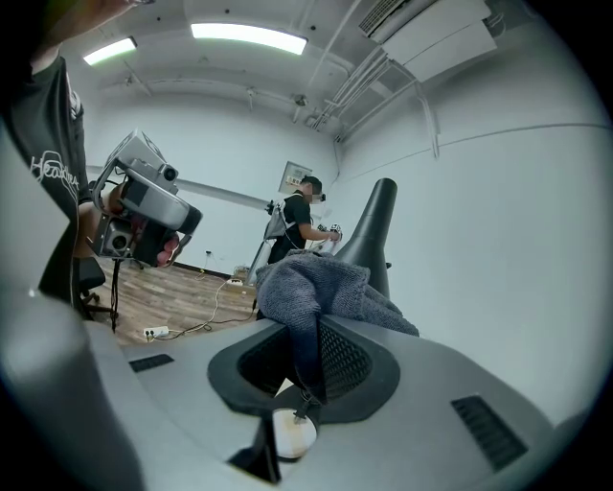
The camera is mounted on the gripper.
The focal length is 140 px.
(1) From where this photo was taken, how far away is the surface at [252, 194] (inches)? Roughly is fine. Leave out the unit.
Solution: 91
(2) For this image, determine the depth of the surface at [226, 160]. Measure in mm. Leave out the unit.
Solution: 2127
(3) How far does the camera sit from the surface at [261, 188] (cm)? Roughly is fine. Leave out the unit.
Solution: 235
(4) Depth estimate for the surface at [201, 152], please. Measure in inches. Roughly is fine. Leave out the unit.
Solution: 78
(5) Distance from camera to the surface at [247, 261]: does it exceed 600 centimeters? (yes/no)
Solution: no
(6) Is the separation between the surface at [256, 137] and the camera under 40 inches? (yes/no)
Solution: no
